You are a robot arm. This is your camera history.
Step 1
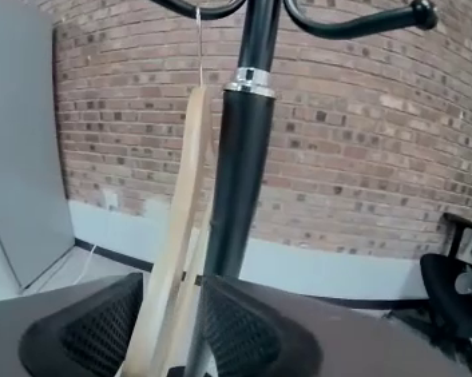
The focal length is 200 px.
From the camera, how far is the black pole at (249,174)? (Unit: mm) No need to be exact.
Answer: 196 mm
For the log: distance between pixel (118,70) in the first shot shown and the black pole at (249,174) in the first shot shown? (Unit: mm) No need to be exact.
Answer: 939 mm
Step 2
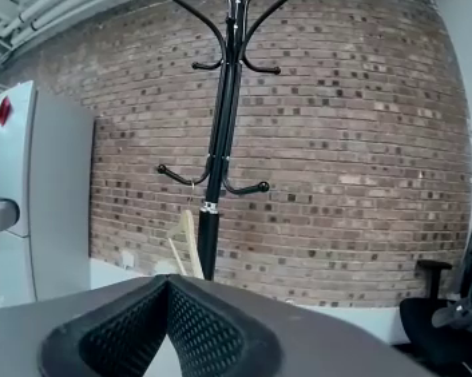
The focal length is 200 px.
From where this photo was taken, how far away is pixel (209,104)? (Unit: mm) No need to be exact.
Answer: 1137 mm
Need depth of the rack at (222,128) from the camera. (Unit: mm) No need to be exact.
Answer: 462 mm
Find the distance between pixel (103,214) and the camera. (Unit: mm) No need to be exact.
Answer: 1239 mm
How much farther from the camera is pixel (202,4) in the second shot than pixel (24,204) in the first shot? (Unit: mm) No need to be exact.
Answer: 447 mm
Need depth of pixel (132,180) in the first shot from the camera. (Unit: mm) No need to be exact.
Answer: 959 mm
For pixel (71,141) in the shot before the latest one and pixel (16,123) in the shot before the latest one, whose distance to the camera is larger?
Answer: pixel (71,141) in the shot before the latest one
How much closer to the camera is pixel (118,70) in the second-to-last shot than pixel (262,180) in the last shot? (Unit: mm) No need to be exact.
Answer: 403 mm
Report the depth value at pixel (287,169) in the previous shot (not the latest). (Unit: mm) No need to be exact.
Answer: 904 mm
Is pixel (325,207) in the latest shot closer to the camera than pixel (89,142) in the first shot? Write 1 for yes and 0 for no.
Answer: 0
